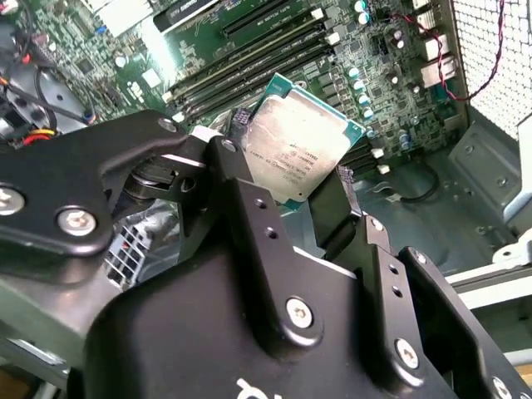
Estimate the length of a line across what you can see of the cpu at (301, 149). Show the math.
Real span ≈ 4.5 cm
Edges: (253, 111), (330, 172)
Span in pixels = √((330 - 253)² + (172 - 111)²) = 98 px
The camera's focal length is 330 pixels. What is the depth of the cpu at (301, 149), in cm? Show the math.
Depth = focal length · real span / span in pixels = 330 · 4.5 / 98 = 15.2 cm
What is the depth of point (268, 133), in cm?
13.9
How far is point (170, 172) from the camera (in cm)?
10.4
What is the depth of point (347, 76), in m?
0.284
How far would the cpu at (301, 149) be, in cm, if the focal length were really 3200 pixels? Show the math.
Depth = focal length · real span / span in pixels = 3200 · 4.5 / 98 = 146.9 cm
